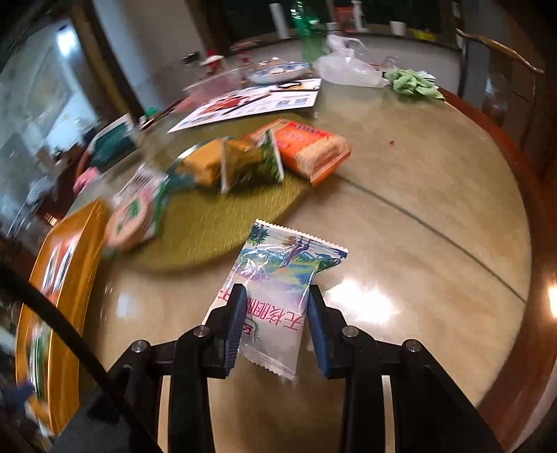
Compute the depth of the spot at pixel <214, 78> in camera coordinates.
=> 42.7 centimetres
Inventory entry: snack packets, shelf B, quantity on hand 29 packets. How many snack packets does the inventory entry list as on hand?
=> The entry lists 29 packets on hand.
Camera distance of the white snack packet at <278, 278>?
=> 12.2 centimetres
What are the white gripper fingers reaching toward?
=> The gripper fingers are black, not white, and they are reaching toward a small printed packet.
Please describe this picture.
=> A black two-fingered gripper reaches toward a small printed packet on a table, with other packaged items, a yellow container and some clutter around it.
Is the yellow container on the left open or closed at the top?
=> Open at the top
